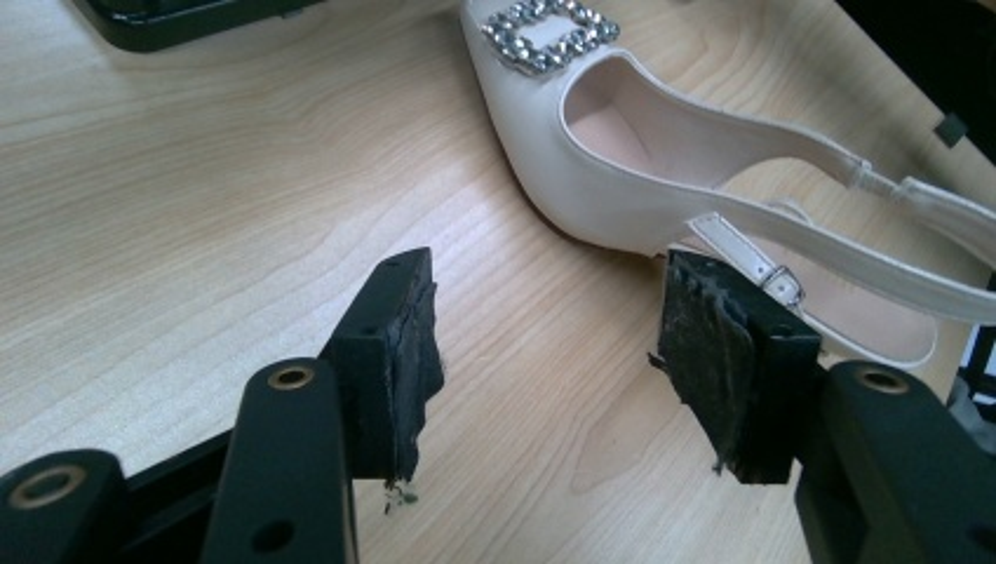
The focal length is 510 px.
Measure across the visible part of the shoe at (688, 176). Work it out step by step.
Real size ≈ 19.7 cm
Edges: (474, 68), (979, 323)
Apparent size = √((979 − 474)² + (323 − 68)²) = 566 px
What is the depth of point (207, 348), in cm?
15.9
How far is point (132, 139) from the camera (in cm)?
17.6
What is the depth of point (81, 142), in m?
0.17
